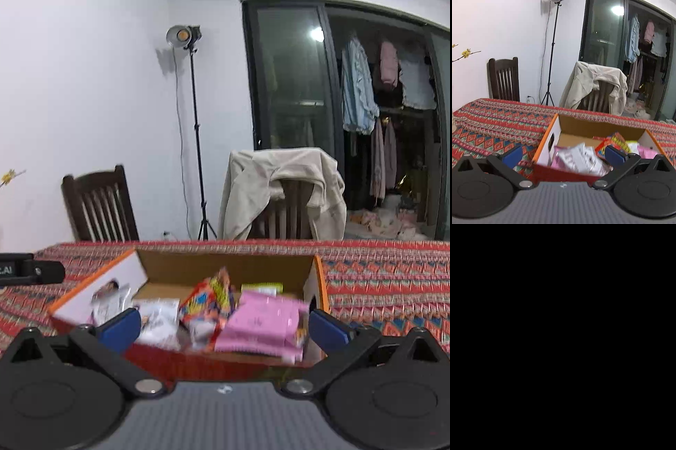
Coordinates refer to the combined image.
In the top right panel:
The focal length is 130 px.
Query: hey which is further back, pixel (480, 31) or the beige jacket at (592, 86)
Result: The beige jacket at (592, 86).
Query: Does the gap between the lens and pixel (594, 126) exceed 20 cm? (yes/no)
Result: Yes.
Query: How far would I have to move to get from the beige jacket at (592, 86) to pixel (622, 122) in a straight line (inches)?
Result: About 24.0 in.
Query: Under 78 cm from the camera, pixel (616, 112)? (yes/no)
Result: No.
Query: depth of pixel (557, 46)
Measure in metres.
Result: About 1.590 m.
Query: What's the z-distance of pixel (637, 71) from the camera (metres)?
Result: About 2.718 m.
